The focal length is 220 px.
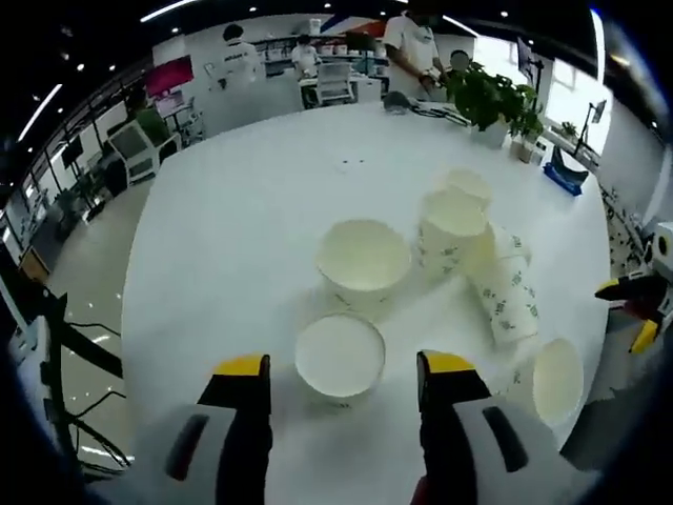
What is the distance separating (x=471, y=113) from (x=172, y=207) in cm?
91.5

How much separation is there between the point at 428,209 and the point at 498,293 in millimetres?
110

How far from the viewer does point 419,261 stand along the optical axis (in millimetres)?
263

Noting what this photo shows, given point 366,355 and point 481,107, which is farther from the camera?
point 481,107

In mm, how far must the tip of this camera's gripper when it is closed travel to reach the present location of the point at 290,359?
95

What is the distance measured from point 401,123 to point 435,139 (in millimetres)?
167

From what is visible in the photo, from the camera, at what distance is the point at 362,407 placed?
15.9cm

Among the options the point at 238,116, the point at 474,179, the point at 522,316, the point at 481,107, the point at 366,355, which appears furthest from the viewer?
the point at 238,116

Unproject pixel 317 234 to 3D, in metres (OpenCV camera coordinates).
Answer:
(-0.033, -0.024, 0.300)

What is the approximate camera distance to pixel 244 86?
1.504 m

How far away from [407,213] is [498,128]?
0.618m

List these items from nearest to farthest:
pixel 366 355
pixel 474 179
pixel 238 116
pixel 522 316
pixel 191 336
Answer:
pixel 366 355 < pixel 522 316 < pixel 191 336 < pixel 474 179 < pixel 238 116

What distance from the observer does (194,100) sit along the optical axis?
1.707 metres

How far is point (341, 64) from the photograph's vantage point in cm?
204.5

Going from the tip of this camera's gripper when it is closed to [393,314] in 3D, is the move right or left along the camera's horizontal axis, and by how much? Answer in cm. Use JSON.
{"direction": "right", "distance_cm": 5.7}

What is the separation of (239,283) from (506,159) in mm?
779

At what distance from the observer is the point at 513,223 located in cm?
31.2

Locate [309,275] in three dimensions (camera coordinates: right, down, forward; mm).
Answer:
(-36, 27, 255)

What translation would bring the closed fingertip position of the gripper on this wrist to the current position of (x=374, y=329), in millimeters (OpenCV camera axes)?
(22, -5, 0)

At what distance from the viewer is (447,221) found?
0.193 meters

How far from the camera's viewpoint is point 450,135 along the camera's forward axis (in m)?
0.612

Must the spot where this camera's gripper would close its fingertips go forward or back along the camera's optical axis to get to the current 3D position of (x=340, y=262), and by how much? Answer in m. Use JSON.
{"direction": "forward", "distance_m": 0.037}

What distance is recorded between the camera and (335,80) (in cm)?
218.0

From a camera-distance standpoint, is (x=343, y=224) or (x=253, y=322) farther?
(x=253, y=322)

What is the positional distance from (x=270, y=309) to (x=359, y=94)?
10.136ft

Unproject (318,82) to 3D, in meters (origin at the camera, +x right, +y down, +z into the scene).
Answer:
(-0.281, -2.056, 2.120)

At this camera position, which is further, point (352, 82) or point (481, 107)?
point (352, 82)
